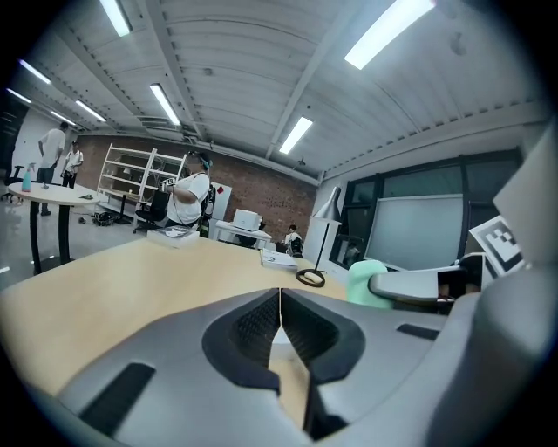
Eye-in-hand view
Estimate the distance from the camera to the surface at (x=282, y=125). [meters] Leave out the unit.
2.06
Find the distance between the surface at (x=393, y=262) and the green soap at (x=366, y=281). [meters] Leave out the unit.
2.58
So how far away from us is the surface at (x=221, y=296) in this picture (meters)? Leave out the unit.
0.32
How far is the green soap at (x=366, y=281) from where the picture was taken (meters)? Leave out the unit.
0.14
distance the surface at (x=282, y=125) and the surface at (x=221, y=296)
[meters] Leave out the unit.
2.63
